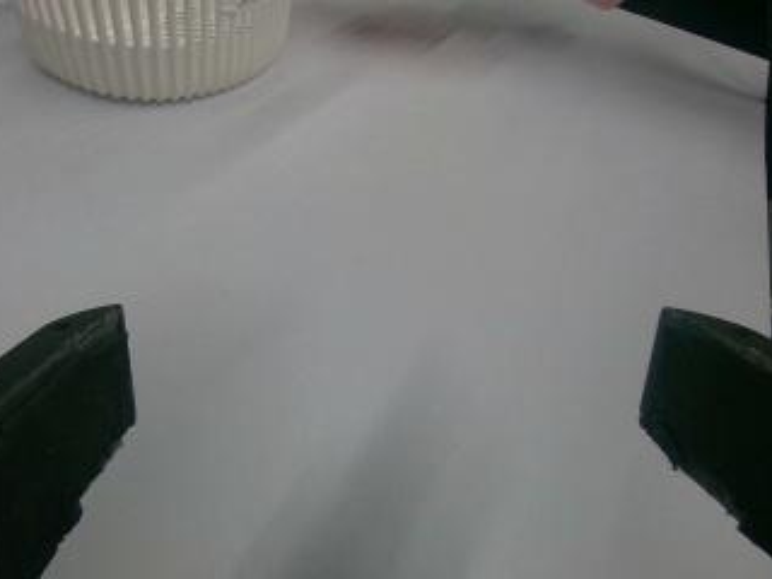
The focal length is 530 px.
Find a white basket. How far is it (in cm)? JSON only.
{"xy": [179, 54], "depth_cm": 25.5}
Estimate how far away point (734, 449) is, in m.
0.074
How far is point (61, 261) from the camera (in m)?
0.199
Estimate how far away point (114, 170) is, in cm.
23.7
